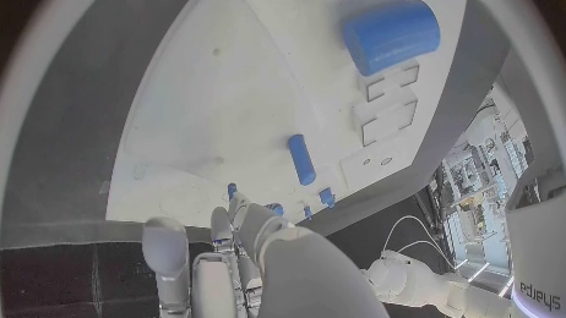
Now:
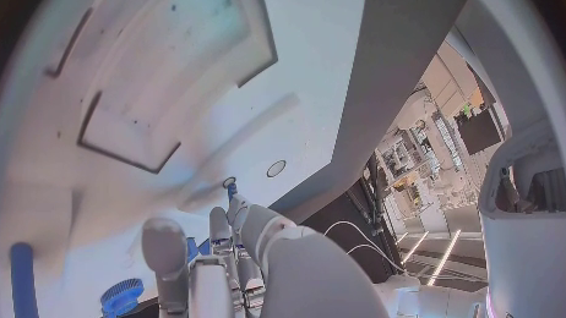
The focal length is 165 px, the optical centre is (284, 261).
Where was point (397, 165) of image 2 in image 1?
[465, 183]
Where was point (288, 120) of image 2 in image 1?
[398, 138]
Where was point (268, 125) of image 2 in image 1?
[391, 139]
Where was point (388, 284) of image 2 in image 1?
[442, 277]
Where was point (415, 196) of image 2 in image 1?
[480, 219]
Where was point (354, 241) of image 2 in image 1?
[416, 236]
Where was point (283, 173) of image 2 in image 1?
[385, 165]
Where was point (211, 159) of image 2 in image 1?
[366, 147]
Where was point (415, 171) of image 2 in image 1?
[482, 193]
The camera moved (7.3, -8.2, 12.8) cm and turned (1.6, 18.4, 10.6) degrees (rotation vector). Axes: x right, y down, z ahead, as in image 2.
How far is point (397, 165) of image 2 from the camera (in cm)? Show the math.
Same point in image 1: (465, 183)
Lens distortion: too large to triangulate
Depth by eye ≈ 291.0 cm
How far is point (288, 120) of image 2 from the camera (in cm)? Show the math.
Same point in image 1: (398, 138)
Lens distortion: too large to triangulate
Depth by eye ≈ 11.1 cm
